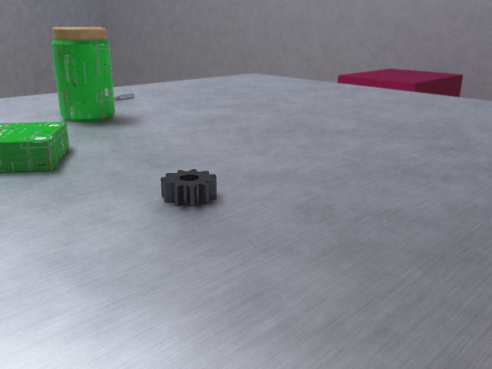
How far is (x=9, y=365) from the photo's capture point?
0.626ft

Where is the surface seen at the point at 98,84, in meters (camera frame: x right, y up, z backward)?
(-0.198, 0.133, -0.625)

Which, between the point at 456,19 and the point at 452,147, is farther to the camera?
the point at 456,19

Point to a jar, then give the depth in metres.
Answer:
[83, 74], 0.611 metres

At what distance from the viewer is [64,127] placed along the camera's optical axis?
492 mm

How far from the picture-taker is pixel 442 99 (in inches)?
33.61

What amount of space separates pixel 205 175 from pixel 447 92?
2232 mm

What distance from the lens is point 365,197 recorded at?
37.5cm

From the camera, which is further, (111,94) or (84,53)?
(111,94)

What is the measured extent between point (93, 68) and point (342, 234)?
1.457 ft

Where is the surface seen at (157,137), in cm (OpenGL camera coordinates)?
(-10.7, 5.7, -56.1)

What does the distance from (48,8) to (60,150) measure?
13.031ft

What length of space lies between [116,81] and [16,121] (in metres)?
4.05

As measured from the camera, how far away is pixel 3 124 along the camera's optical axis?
48.5 cm

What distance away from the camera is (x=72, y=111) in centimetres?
62.7

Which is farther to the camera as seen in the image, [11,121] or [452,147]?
[11,121]

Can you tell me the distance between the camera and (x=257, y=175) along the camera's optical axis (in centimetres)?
42.6

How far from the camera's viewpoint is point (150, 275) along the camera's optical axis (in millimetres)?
259
